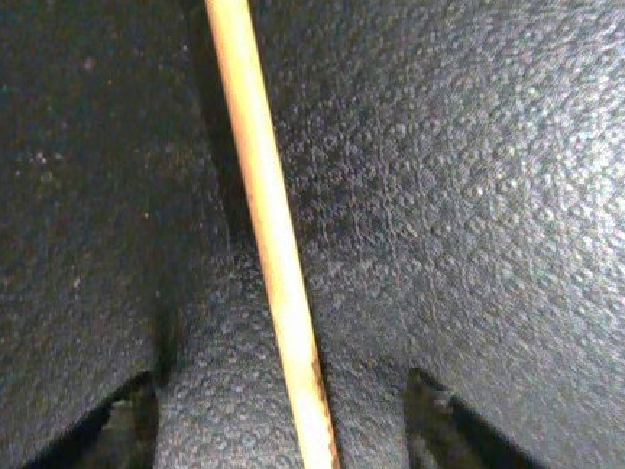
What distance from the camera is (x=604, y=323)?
0.322 feet

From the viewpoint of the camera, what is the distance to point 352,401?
0.102 meters

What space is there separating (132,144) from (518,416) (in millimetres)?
98

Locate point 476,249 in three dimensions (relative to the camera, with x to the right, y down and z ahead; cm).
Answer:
(3.2, 0.3, 9.5)

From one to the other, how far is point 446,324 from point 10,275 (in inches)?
3.66

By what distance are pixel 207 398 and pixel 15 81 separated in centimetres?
7.7

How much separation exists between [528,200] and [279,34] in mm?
57

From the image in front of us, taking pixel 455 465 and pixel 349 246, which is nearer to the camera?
pixel 455 465

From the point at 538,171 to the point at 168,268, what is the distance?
0.076 metres

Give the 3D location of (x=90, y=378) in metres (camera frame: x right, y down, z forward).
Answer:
(-0.049, 0.032, 0.102)

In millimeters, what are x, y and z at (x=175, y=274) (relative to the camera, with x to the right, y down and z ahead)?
(-29, 8, 97)

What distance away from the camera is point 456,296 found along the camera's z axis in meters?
0.097

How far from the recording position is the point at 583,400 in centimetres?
10.2

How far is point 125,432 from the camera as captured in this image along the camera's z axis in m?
0.073

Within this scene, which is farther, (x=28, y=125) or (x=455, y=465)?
(x=28, y=125)

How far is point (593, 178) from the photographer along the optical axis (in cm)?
9.2

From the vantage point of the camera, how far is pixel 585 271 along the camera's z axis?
96 millimetres

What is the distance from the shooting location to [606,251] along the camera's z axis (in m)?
0.095

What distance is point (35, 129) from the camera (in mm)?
91

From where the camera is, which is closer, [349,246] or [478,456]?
[478,456]

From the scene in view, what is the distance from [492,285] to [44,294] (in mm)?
94
